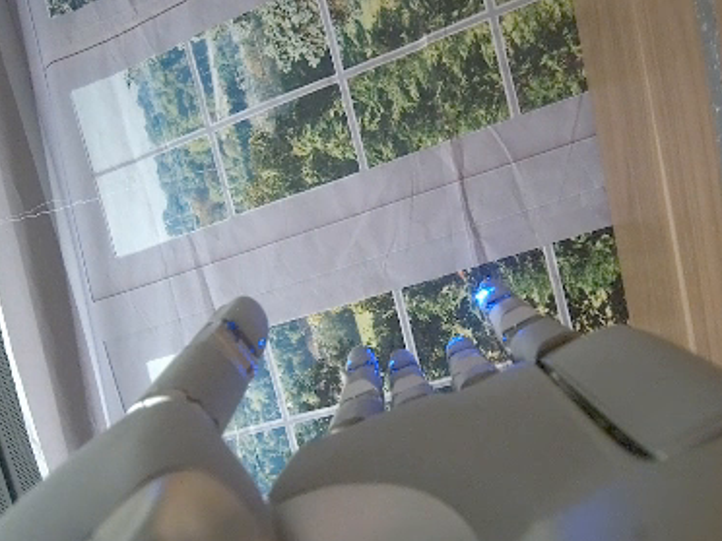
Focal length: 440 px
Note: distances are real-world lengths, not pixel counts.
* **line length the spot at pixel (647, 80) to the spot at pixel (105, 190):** 69 cm
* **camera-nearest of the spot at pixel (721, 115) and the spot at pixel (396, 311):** the spot at pixel (721, 115)
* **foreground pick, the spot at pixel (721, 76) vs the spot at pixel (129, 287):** the spot at pixel (721, 76)
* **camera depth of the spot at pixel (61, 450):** 69 cm
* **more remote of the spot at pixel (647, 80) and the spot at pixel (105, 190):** the spot at pixel (105, 190)
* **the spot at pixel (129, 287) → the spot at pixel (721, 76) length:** 71 cm
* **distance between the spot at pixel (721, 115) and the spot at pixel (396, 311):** 39 cm
